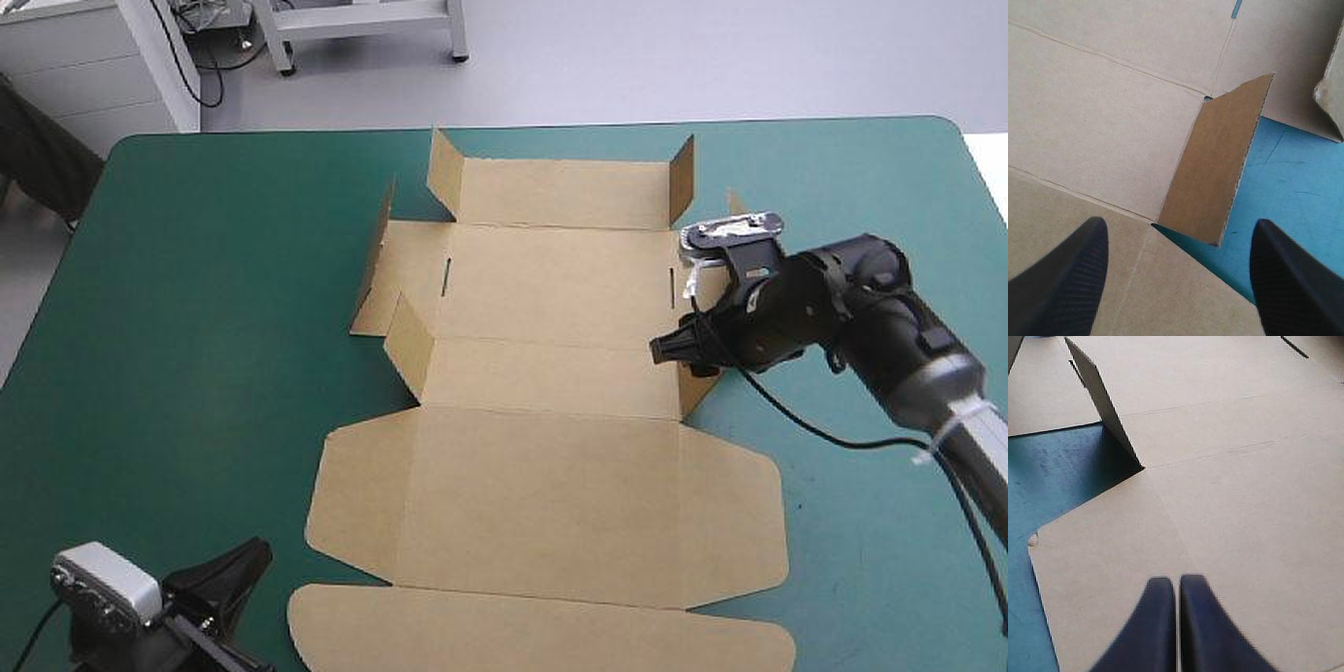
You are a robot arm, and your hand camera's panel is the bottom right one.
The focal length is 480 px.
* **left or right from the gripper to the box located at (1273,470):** Right
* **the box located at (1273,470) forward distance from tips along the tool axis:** 0.300 m
